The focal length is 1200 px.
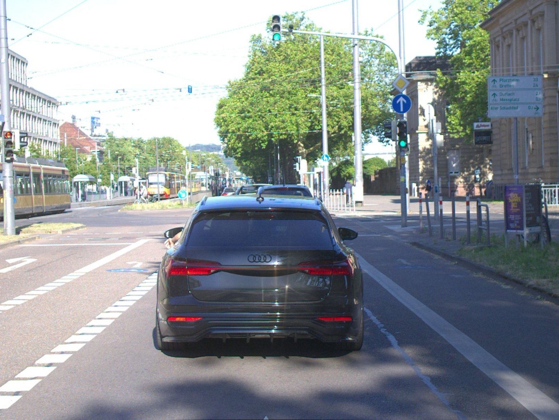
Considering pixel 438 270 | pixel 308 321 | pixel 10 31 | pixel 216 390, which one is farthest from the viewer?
pixel 10 31

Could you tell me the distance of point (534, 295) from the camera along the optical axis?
1609 centimetres

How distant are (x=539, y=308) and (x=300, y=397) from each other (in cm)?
653

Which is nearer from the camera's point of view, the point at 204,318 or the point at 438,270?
the point at 204,318

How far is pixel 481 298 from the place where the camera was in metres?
15.6

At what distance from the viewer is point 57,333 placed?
40.0ft

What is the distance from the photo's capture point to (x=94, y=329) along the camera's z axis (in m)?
12.5

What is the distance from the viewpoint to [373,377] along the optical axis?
9.60m

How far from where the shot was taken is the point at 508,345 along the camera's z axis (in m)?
11.2

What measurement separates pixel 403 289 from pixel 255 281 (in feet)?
24.6

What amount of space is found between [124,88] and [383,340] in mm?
36198

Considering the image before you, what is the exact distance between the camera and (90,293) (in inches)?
649

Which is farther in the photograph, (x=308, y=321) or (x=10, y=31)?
(x=10, y=31)

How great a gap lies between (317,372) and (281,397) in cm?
133

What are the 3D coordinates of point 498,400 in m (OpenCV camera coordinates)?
(1.55, 1.34, 8.49)

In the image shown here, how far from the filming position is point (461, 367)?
10077 millimetres

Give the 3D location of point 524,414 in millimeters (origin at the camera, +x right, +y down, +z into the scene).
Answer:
(1639, 1355, 8022)

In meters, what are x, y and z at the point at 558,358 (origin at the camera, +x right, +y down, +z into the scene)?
(2.44, 1.29, 10.50)

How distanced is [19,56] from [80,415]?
29651 mm

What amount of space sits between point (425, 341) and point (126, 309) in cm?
431

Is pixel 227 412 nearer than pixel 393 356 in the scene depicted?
Yes

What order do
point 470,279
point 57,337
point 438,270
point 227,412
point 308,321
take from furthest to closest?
point 438,270 > point 470,279 > point 57,337 > point 308,321 > point 227,412

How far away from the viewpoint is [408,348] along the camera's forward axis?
11132 mm
